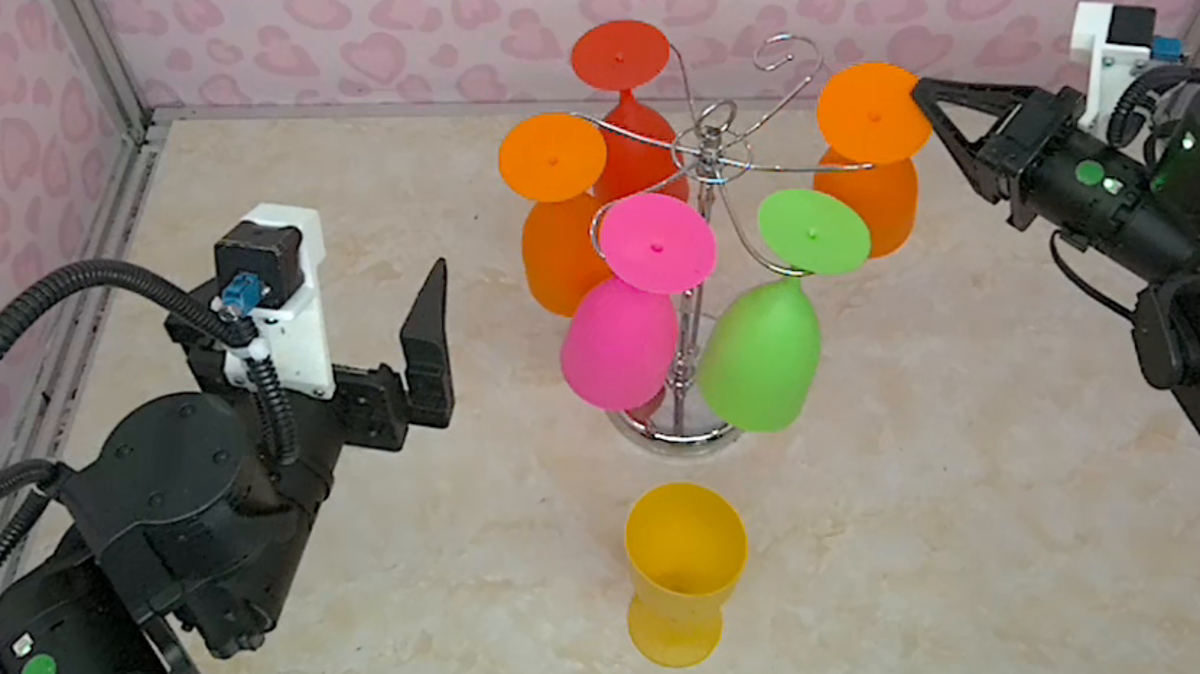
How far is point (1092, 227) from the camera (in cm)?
63.0
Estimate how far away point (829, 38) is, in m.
1.195
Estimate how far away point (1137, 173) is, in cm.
62.3
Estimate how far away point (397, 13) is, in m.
1.165
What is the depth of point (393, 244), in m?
1.112
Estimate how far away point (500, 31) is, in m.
1.179
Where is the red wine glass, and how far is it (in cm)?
(624, 57), 81.5 cm
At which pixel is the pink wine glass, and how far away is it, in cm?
(657, 248), 68.9 cm
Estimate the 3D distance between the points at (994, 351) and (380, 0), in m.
0.716
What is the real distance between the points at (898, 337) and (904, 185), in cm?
27.2
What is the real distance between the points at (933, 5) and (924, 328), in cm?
36.0
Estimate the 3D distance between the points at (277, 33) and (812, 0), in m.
0.582
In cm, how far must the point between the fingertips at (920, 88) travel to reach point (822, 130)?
7.2
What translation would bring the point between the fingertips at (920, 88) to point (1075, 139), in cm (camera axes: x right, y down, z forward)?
7.1, 3.7, -7.0
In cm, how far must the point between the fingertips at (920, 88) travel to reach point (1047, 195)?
11.4
